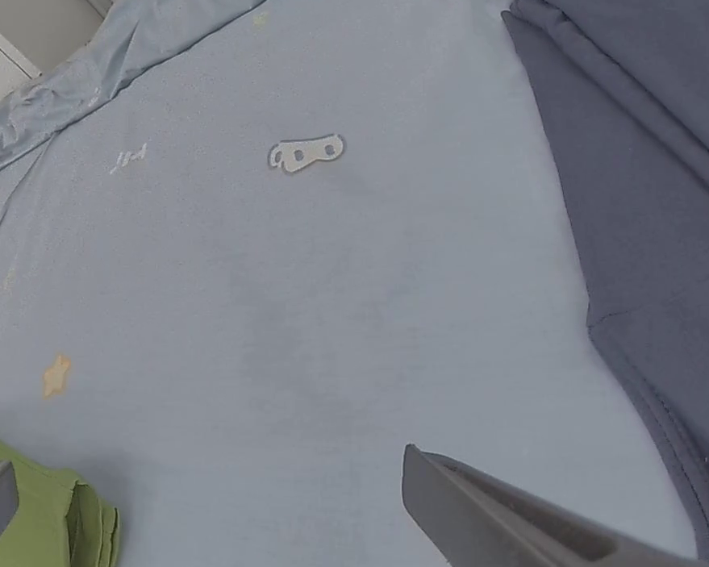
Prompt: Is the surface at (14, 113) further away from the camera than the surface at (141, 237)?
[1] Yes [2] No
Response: 1

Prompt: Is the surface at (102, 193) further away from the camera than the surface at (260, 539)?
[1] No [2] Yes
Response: 2

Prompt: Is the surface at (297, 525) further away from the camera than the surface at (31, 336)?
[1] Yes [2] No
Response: 2

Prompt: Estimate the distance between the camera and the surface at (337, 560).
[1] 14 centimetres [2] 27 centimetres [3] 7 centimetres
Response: 1

